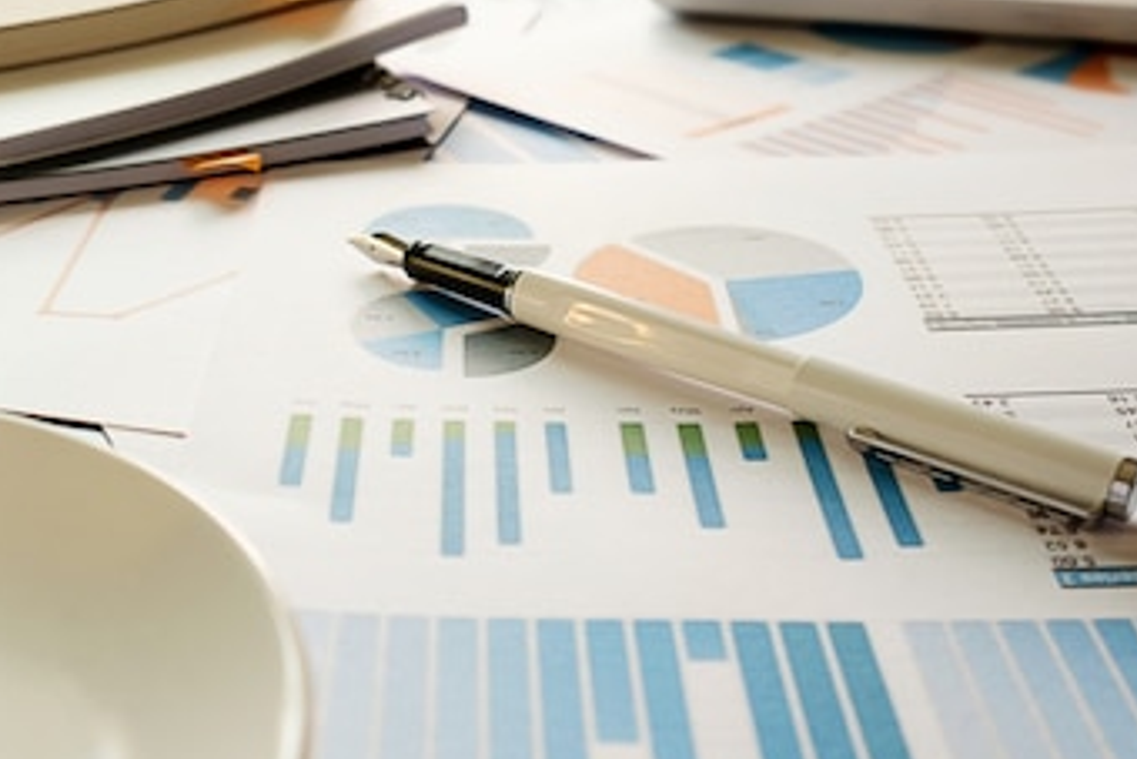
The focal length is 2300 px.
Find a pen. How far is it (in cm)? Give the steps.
Pixel: (790, 386)
Endpoints: (349, 239), (1131, 499)
Size in pixels = √((1131 − 349)² + (499 − 239)²) = 824 px
Real size ≈ 14.8 cm
Depth = focal length × real size ÷ size in pixels = 2300 × 14.8 ÷ 824 = 41.3 cm
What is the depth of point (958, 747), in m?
0.351
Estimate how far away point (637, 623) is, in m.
0.373
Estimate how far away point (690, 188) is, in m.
0.508
